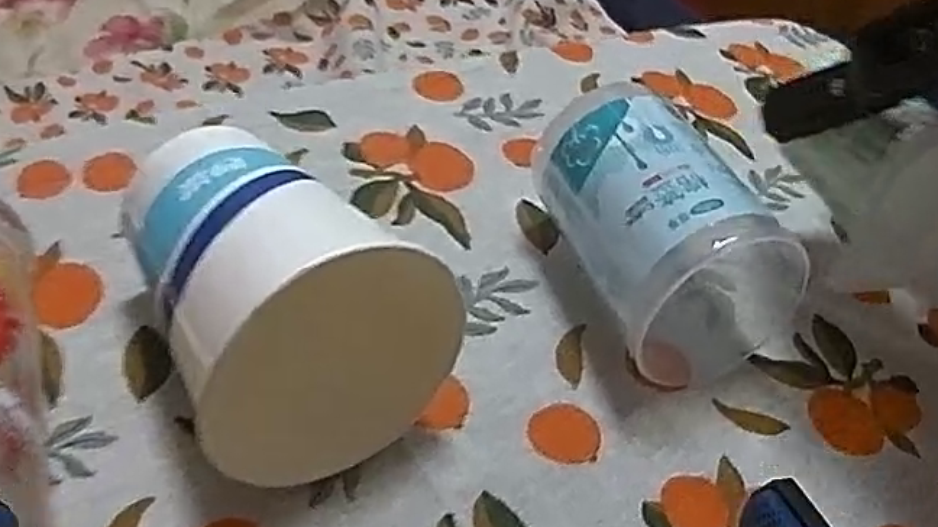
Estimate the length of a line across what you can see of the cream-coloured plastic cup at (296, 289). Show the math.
Real span ≈ 6.1 cm
Edge pixels: (168, 336), (417, 246)
Apparent span = √((417 − 168)² + (336 − 246)²) = 265 px
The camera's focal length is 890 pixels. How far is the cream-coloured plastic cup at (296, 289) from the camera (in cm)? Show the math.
Depth = focal length × real span ÷ apparent span = 890 × 6.1 ÷ 265 = 20.5 cm
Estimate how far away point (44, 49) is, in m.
0.89
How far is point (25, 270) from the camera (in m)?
0.23
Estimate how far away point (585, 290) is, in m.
0.28
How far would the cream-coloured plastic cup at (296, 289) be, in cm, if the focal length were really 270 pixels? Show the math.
Depth = focal length × real span ÷ apparent span = 270 × 6.1 ÷ 265 = 6.2 cm
